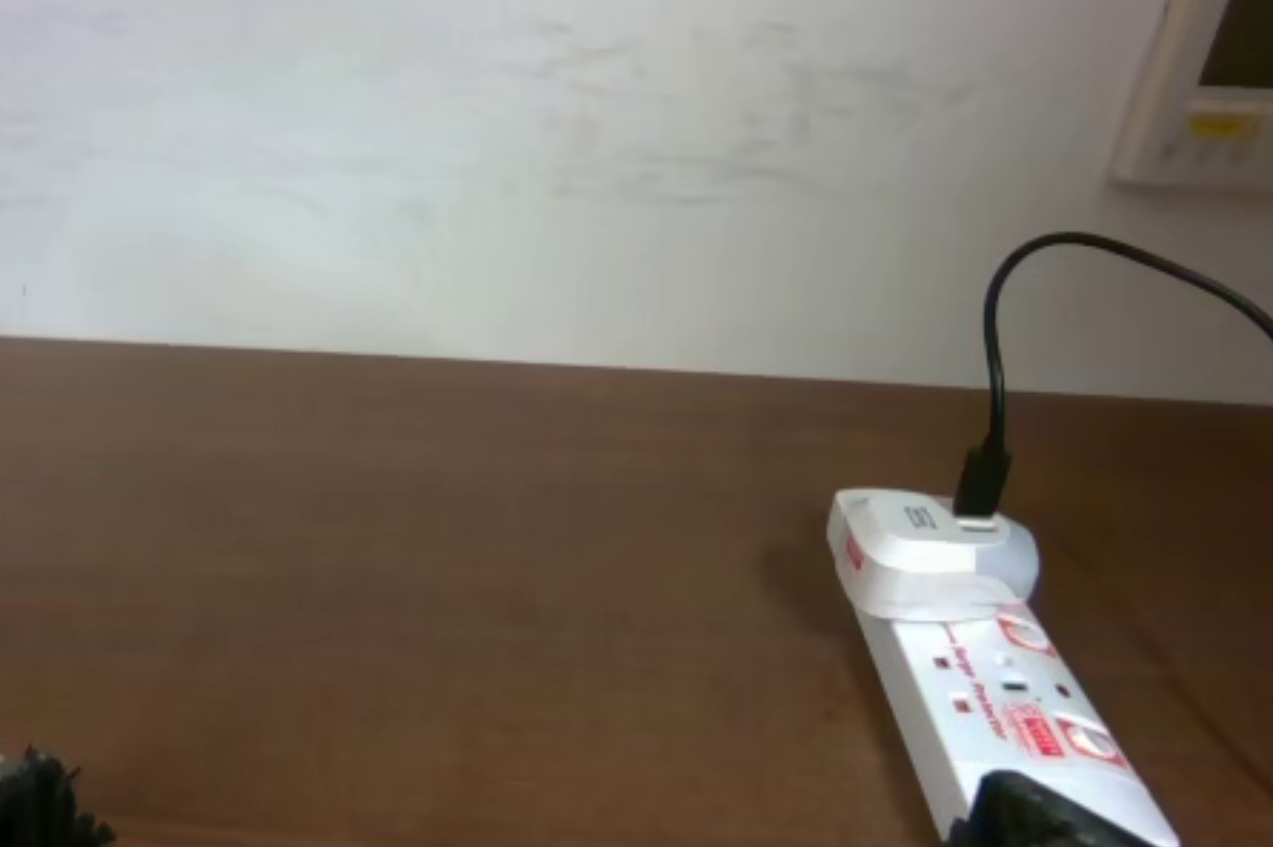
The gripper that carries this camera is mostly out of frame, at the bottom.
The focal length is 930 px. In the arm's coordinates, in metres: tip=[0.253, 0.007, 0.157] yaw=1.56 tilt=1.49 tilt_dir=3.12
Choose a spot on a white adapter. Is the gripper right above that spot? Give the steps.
White adapter: pixel (996, 713)
Spot straight below the gripper: below the image
Error right in the image ≈ 0.163 m
Error up in the image ≈ 0.168 m
Image right, in the arm's axes = (cos(yaw), sin(yaw)) = (cos(1.56), sin(1.56)) = (0.011, 1.000)
Image up, in the arm's axes = (-sin(yaw), cos(yaw)) = (-1.000, 0.011)
Move = error right × image right + error up × image up = 0.163 × (0.011, 1.000) + 0.168 × (-1.000, 0.011) = (-0.166, 0.165) m
Target = tip + move = (0.253, 0.007) + (-0.166, 0.165) = (0.087, 0.172) m
Distance to move = √((-0.166)² + 0.165²) = 0.234 m
Lined up (within 0.02 m)? 0.234 ≥ 0.02, so no
